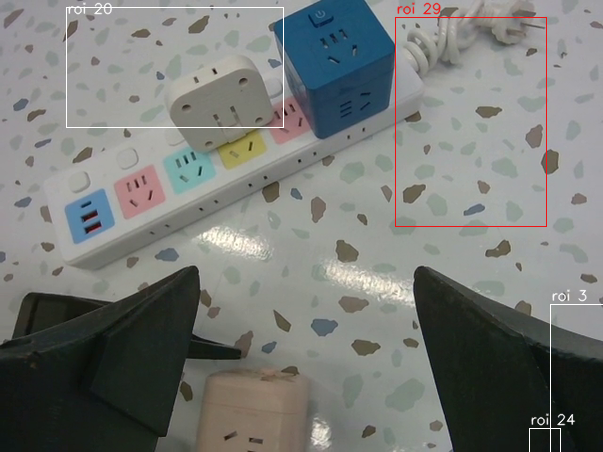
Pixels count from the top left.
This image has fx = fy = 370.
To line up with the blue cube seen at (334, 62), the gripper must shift right.
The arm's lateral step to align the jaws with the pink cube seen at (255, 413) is 2.7 cm to the left.
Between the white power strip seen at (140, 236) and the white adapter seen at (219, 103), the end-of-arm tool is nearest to the white adapter.
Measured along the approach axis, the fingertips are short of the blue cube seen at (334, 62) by 13.4 cm.
